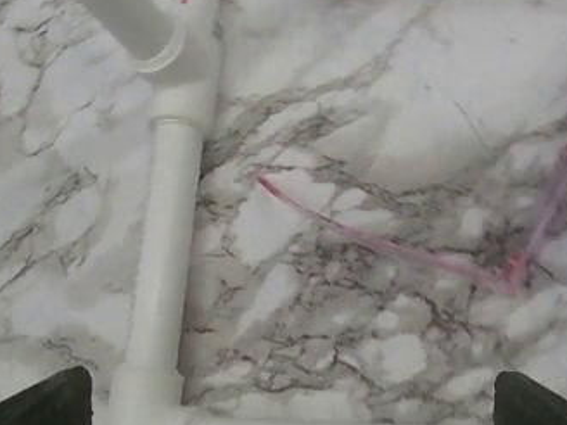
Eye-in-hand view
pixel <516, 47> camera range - 32.2 cm
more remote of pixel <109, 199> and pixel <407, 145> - pixel <109, 199>
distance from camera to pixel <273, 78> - 37.1 cm
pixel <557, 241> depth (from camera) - 28.3 cm
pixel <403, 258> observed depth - 30.8 cm
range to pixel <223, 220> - 35.4 cm
